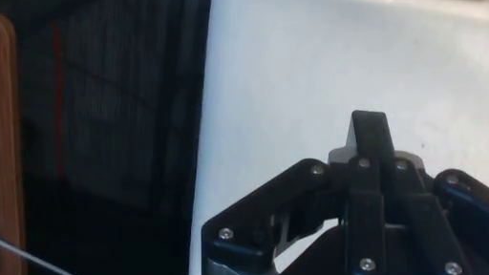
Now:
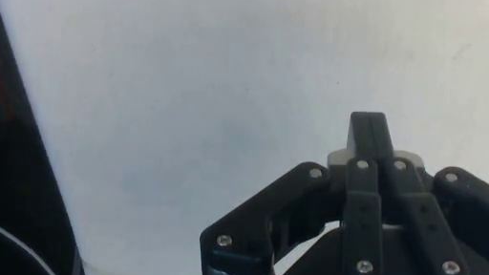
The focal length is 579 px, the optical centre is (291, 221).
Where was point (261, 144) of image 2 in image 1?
out of view
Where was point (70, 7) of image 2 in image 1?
[262, 161]
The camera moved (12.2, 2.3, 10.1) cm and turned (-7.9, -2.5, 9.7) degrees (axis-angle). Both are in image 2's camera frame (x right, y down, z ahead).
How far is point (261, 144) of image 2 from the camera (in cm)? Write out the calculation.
Match in image 1: out of view, so can't triangulate
Depth: about 42.5 cm
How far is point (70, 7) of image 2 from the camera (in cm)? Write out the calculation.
Match in image 1: (262, 161)
Lens distortion: small
With the camera's turn undone = (262, 161) rotated by (7.9, 2.5, -9.7) degrees = (270, 83)
Disparity in x = 270 - 70 = 200 px
Pixels from centre = 270 - 291 = -21 px
Depth = (focal length * move right - pixels from centre * move ahead) / disparity = (579 * 12.2 - (-21) * 10.1) / 200 = (7063.8 - (-212.1)) / 200 = 7275.9 / 200 = 36.4 cm
